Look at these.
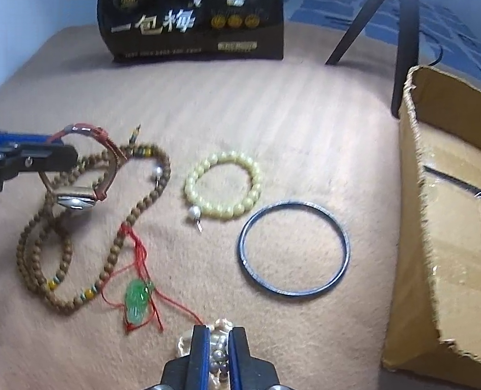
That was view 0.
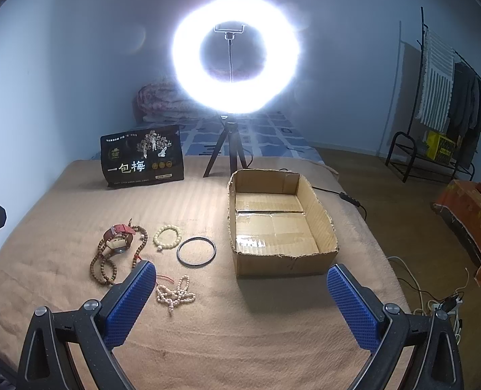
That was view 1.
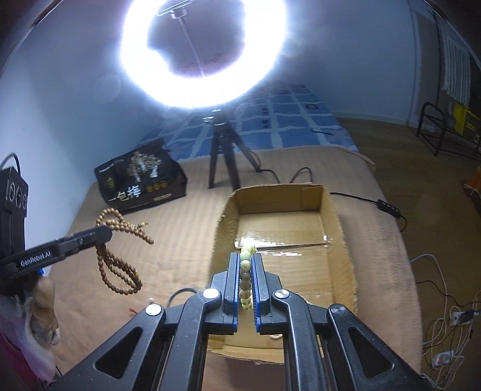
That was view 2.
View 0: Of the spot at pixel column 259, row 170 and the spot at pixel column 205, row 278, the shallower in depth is the spot at pixel column 205, row 278.
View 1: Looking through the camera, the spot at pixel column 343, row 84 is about 151.7 cm away.
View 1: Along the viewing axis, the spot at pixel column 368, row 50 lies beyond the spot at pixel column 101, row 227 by 88.4 cm.
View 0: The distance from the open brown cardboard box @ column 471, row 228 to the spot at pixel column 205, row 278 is 20.8 cm.
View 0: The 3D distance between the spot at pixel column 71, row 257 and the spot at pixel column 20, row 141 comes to 9.1 cm.
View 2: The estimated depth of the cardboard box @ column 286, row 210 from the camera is 34.3 cm.
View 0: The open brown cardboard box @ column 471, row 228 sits 18.7 cm from the camera.
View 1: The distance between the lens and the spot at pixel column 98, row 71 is 68.3 cm.
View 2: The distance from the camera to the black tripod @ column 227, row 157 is 33.3 cm.
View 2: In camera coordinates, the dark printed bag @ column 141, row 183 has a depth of 40.3 cm.
